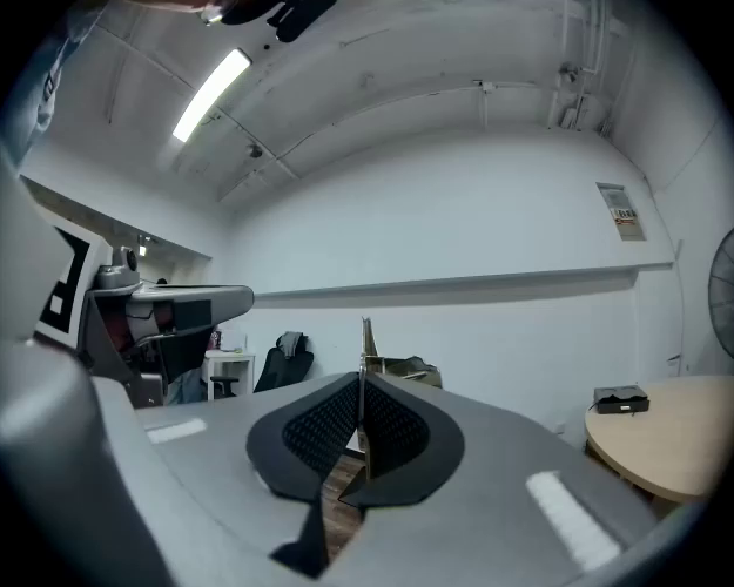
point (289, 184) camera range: 8 ft
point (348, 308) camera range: 5 ft
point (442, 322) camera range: 4 ft
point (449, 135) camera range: 5 ft
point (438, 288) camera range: 4 ft
